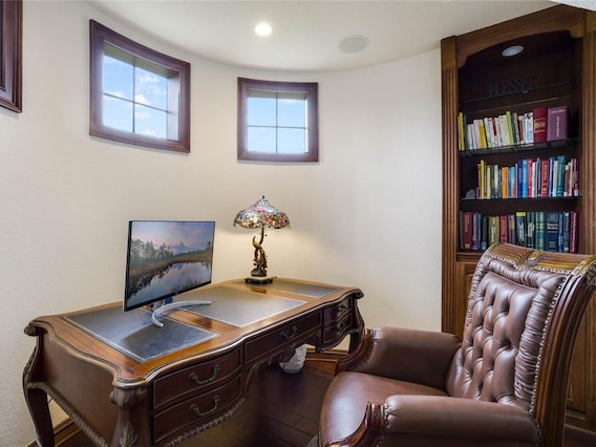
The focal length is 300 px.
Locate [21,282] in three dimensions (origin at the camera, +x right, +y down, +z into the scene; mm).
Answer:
(-1315, 282, 1410)

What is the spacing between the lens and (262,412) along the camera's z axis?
189cm

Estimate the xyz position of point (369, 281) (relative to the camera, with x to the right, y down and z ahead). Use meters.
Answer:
(0.59, 0.48, 2.54)

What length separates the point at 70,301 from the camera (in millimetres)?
1627

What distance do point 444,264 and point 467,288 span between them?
209mm

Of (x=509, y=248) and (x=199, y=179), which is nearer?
(x=509, y=248)

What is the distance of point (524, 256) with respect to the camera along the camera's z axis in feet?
4.08

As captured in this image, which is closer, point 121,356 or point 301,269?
point 121,356

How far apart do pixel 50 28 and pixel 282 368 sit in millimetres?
2588

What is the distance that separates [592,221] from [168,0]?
2.75 metres

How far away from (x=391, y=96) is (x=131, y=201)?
210 centimetres

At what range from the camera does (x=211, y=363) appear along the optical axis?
110 centimetres

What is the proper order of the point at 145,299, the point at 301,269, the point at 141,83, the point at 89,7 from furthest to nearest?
1. the point at 301,269
2. the point at 141,83
3. the point at 89,7
4. the point at 145,299

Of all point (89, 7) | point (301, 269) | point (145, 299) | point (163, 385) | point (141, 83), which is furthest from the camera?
point (301, 269)

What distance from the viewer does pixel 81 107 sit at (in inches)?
66.0

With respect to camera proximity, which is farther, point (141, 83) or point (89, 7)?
point (141, 83)

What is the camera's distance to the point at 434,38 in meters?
2.19

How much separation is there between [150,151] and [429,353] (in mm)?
2037

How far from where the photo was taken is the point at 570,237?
6.43 ft

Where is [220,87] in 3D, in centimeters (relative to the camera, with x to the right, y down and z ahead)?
(-63, -110, 244)

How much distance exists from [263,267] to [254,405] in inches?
35.6

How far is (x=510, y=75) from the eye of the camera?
7.55ft

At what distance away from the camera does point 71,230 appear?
162 centimetres
